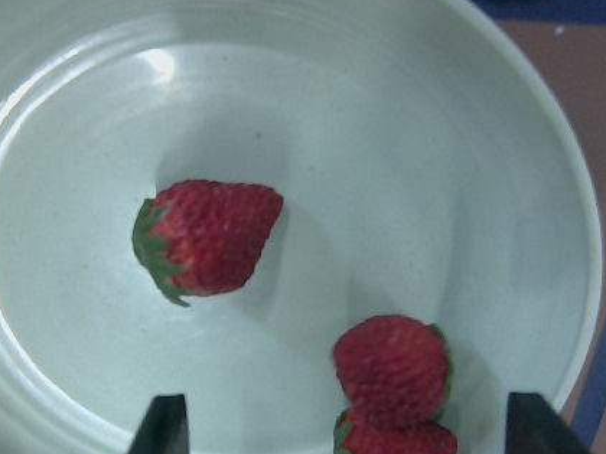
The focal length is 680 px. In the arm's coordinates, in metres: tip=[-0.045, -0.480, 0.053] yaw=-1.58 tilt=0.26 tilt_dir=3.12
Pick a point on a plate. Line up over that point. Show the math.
Plate: pixel (108, 59)
Spot straight below the gripper: (342, 342)
Gap right in the picture ≈ -0.054 m
Gap up in the picture ≈ 0.079 m
Picture right, in the arm's axes = (cos(yaw), sin(yaw)) = (cos(-1.58), sin(-1.58)) = (-0.009, -1.000)
Picture up, in the arm's axes = (-sin(yaw), cos(yaw)) = (1.000, -0.009)
Move = gap right * picture right + gap up * picture up = -0.054 * (-0.009, -1.000) + 0.079 * (1.000, -0.009) = (0.079, 0.053) m
New position = tip + move = (-0.045, -0.480) + (0.079, 0.053) = (0.034, -0.427) m
Distance to move = sqrt(0.079^2 + 0.053^2) = 0.095 m
Lined up to begin with (within 0.02 m)? 0.095 >= 0.02, so no
